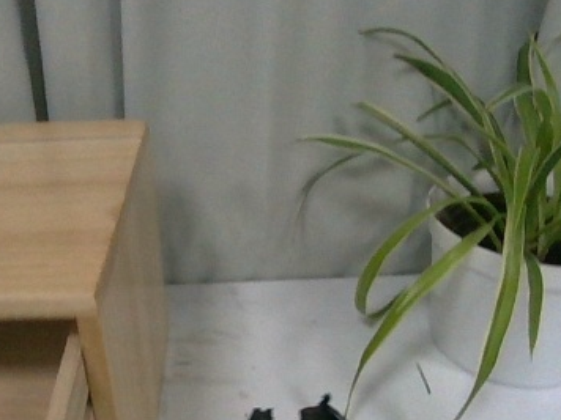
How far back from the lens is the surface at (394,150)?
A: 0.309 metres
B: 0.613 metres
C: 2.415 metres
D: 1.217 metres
B
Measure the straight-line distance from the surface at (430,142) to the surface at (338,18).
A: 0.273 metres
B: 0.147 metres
B
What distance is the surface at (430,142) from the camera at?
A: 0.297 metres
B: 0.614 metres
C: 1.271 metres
B
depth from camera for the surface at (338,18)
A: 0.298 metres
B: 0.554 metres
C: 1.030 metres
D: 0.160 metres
B
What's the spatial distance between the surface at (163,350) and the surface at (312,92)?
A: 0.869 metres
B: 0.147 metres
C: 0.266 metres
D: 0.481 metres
C
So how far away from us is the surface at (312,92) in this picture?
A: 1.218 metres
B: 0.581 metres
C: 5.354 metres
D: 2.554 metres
B
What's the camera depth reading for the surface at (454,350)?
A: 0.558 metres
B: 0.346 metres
A
